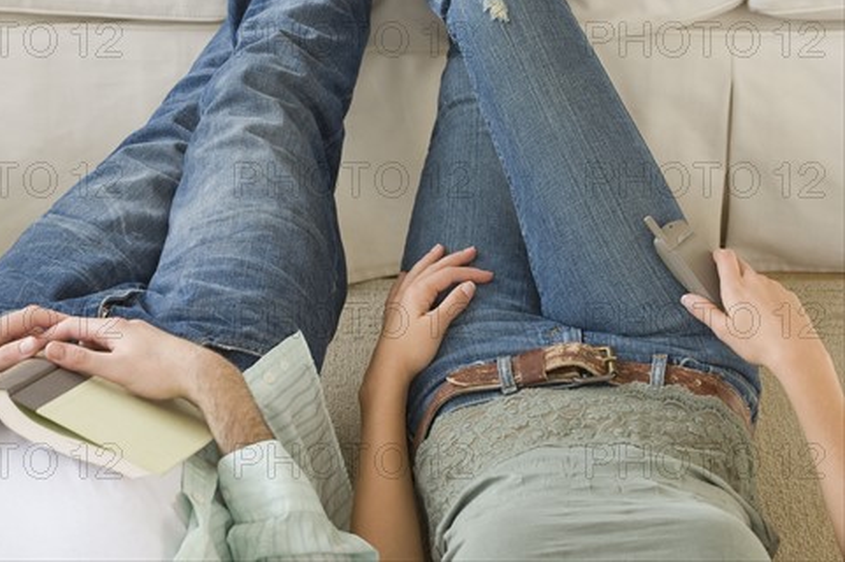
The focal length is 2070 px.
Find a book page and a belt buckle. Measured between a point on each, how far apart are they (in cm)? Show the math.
Book page: at (130, 424), depth ≈ 194.3 cm
Belt buckle: at (582, 373), depth ≈ 216.8 cm
Difference in the image plane ≈ 44.9 cm
Depth difference = 216.8 − 194.3 = 22.5 cm
Total distance = √(difference in the image plane² + depth difference²) = √(44.9² + 22.5²) = 50.2 cm
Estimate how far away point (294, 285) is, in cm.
219.0
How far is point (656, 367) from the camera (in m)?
2.16
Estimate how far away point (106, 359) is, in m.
2.01
